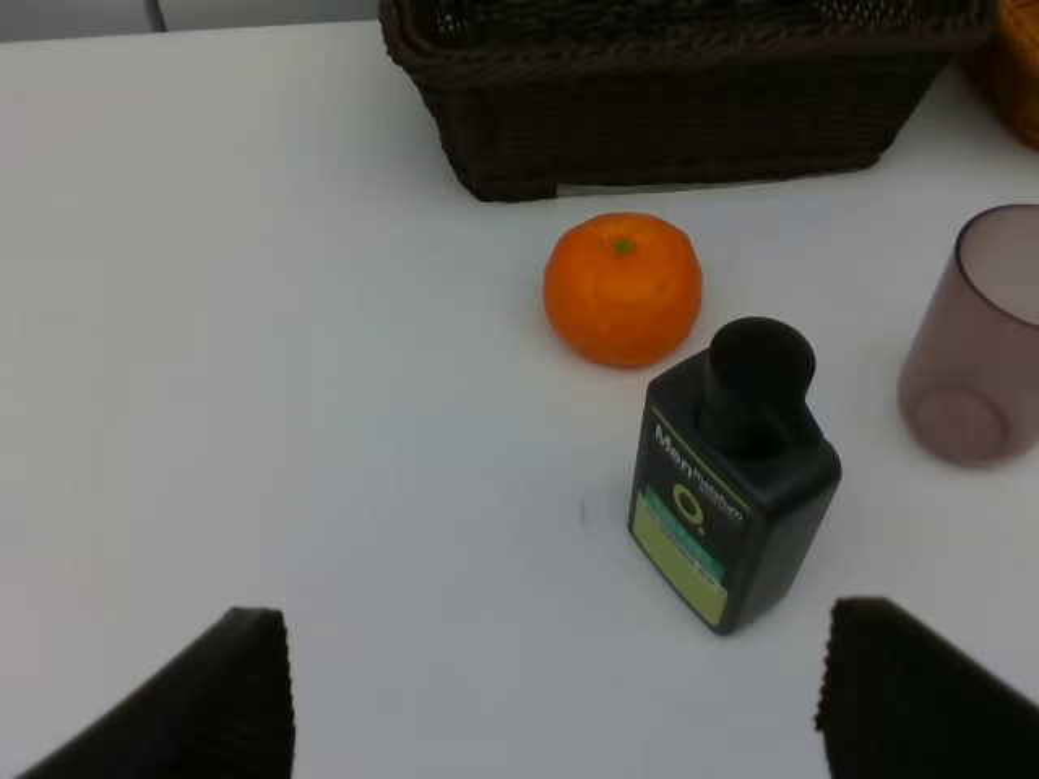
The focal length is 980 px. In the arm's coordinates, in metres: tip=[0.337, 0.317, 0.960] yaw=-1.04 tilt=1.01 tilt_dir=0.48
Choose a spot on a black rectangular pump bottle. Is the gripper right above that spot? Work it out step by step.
Black rectangular pump bottle: pixel (737, 469)
Going straight down, the gripper lands: below the picture
Offset right in the picture ≈ 0.076 m
Offset up in the picture ≈ 0.113 m
Picture right, in the arm's axes = (cos(yaw), sin(yaw)) = (cos(-1.04), sin(-1.04)) = (0.506, -0.862)
Picture up, in the arm's axes = (-sin(yaw), cos(yaw)) = (0.862, 0.506)
Move = offset right * picture right + offset up * picture up = 0.076 * (0.506, -0.862) + 0.113 * (0.862, 0.506) = (0.136, -0.008) m
Target = tip + move = (0.337, 0.317) + (0.136, -0.008) = (0.473, 0.309) m
Distance to move = sqrt(0.136^2 + (-0.008)^2) = 0.136 m
Lined up (within 0.02 m)? 0.136 >= 0.02, so no
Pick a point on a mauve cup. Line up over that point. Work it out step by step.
Mauve cup: pixel (968, 385)
Going straight down, the gripper lands: below the picture
Offset right in the picture ≈ 0.186 m
Offset up in the picture ≈ 0.178 m
Picture right, in the arm's axes = (cos(yaw), sin(yaw)) = (cos(-1.04), sin(-1.04)) = (0.506, -0.862)
Picture up, in the arm's axes = (-sin(yaw), cos(yaw)) = (0.862, 0.506)
Move = offset right * picture right + offset up * picture up = 0.186 * (0.506, -0.862) + 0.178 * (0.862, 0.506) = (0.248, -0.070) m
Target = tip + move = (0.337, 0.317) + (0.248, -0.070) = (0.585, 0.247) m
Distance to move = sqrt(0.248^2 + (-0.070)^2) = 0.258 m
Lined up already (within 0.02 m)? 0.258 >= 0.02, so no
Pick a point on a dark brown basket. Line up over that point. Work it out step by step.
Dark brown basket: pixel (546, 93)
Going straight down, the gripper lands: below the picture
Offset right in the picture ≈ 0.022 m
Offset up in the picture ≈ 0.340 m
Picture right, in the arm's axes = (cos(yaw), sin(yaw)) = (cos(-1.04), sin(-1.04)) = (0.506, -0.862)
Picture up, in the arm's axes = (-sin(yaw), cos(yaw)) = (0.862, 0.506)
Move = offset right * picture right + offset up * picture up = 0.022 * (0.506, -0.862) + 0.340 * (0.862, 0.506) = (0.304, 0.153) m
Target = tip + move = (0.337, 0.317) + (0.304, 0.153) = (0.641, 0.470) m
Distance to move = sqrt(0.304^2 + 0.153^2) = 0.340 m
Lined up already (within 0.02 m)? 0.340 >= 0.02, so no
